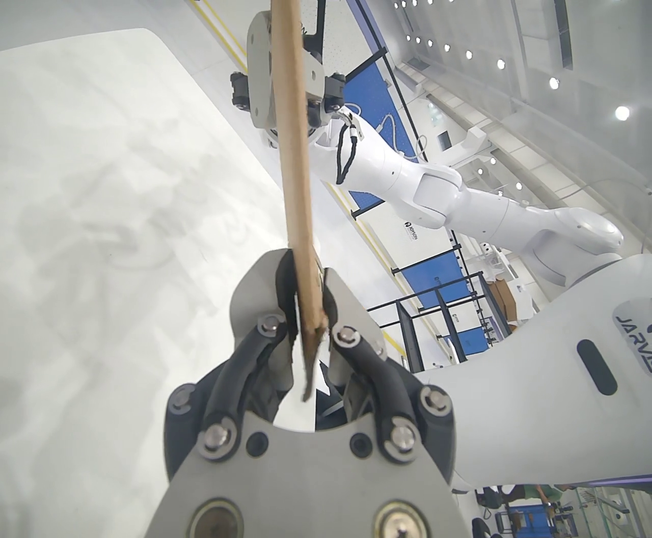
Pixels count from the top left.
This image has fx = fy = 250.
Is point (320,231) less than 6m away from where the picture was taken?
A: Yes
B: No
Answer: A
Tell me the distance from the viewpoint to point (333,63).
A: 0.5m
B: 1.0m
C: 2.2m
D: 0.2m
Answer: C
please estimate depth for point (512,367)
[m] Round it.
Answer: 0.4m
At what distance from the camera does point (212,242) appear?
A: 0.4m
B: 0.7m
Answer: A
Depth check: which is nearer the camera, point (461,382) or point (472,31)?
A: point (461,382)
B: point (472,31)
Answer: A
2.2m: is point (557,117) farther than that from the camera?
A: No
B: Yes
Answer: B
